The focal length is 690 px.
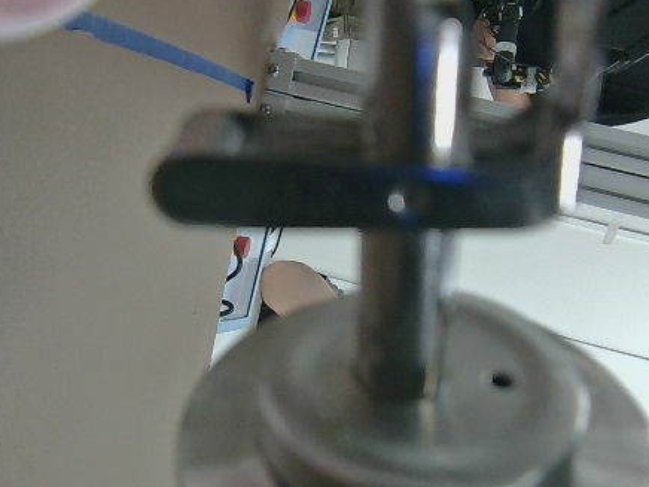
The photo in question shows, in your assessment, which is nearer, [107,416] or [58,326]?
[58,326]

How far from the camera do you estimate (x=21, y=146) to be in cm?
27.4

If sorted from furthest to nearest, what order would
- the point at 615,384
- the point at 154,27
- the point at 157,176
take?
the point at 154,27, the point at 615,384, the point at 157,176

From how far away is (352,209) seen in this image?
9.7 cm

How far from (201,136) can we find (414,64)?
32 mm

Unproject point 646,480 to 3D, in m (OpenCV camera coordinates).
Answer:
(0.052, 0.038, 0.109)

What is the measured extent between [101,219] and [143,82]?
0.252 ft

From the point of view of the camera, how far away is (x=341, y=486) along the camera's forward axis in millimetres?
100

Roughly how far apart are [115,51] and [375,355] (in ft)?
0.88

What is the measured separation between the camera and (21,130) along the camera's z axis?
10.70 inches

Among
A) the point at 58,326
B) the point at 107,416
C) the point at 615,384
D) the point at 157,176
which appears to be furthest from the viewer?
the point at 107,416

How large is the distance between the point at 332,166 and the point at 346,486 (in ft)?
0.15

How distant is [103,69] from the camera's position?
0.33 m

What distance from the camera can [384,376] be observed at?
113 millimetres

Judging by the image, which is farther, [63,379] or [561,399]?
[63,379]

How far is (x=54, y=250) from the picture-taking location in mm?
317

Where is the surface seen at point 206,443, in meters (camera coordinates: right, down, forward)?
(-0.020, 0.035, 0.117)

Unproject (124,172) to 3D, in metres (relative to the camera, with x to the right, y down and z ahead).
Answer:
(-0.108, -0.038, 0.371)

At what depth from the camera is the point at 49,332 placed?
33.1 cm

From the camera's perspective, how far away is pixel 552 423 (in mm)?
108

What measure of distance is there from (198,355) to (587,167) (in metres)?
0.36

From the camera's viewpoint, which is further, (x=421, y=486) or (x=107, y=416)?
(x=107, y=416)
